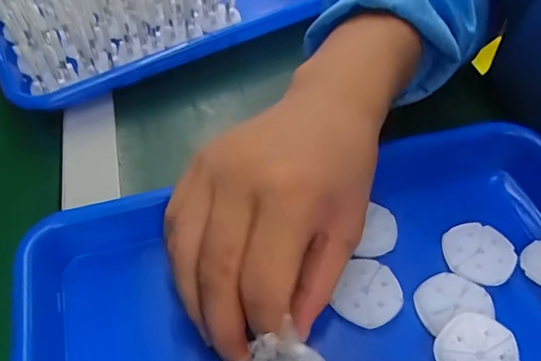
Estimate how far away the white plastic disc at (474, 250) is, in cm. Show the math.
Edge pixels: (442, 254), (517, 254)
Physical size ≈ 4.3 cm
Size in pixels = 517 - 442 = 75 px
Focal length ≈ 460 px
Distance from the camera = focal length × physical size / size in pixels = 460 × 4.3 / 75 = 26.4 cm
